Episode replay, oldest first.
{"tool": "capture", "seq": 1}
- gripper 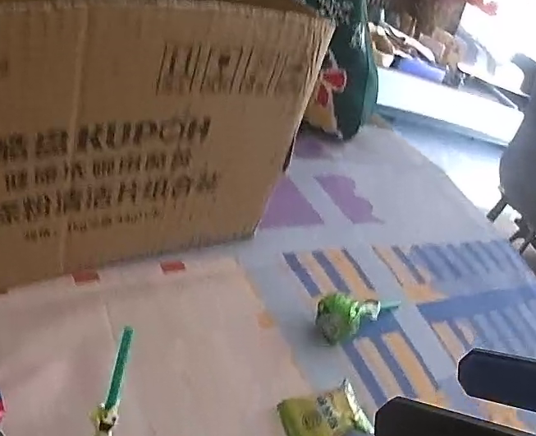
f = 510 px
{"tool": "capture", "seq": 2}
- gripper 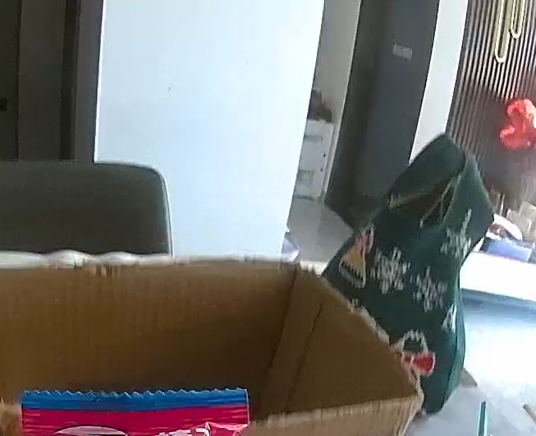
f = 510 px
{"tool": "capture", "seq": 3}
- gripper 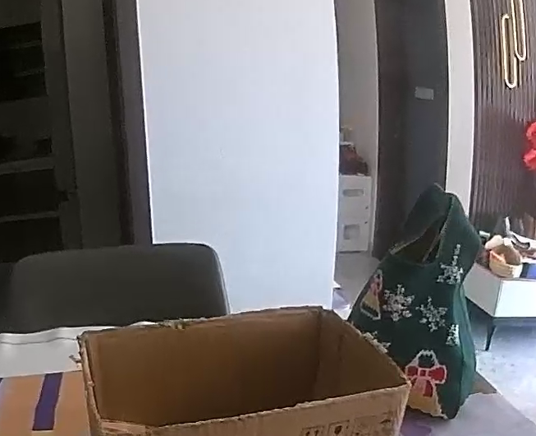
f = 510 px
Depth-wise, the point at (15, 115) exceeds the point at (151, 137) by 181 cm.
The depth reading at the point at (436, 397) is 52 cm.
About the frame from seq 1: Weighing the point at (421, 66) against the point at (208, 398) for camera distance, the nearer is the point at (208, 398).
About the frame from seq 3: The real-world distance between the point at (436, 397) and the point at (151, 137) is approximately 114 cm.
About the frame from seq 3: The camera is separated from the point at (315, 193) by 162 cm.
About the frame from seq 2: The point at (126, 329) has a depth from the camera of 32 cm.
